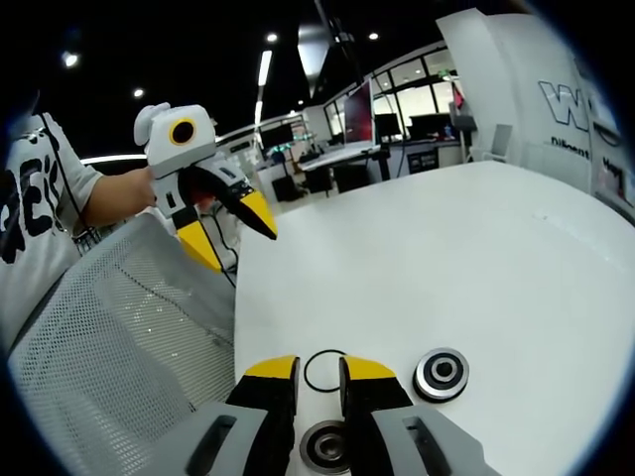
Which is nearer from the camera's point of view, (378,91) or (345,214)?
(345,214)

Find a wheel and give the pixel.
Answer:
(325, 447)

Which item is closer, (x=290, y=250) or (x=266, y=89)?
(x=290, y=250)

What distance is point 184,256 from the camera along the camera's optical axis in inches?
10.76

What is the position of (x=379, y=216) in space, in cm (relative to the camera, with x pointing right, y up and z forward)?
(11.9, 7.1, 40.4)

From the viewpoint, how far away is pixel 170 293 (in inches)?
8.27

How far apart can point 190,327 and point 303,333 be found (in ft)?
0.440

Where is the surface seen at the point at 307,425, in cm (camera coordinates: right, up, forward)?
(-1.0, -13.2, 11.9)

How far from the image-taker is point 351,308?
0.717ft

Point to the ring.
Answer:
(325,369)

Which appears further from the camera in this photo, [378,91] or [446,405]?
[378,91]

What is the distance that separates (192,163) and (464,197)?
0.522 m

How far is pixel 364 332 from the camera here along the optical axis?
0.613 feet

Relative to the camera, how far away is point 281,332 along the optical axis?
21.2 centimetres

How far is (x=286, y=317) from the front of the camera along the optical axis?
0.757ft

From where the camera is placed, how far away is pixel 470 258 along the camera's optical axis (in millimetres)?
228

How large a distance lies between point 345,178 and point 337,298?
2299 mm

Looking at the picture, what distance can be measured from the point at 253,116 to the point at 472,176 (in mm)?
5012

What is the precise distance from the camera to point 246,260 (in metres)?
0.387
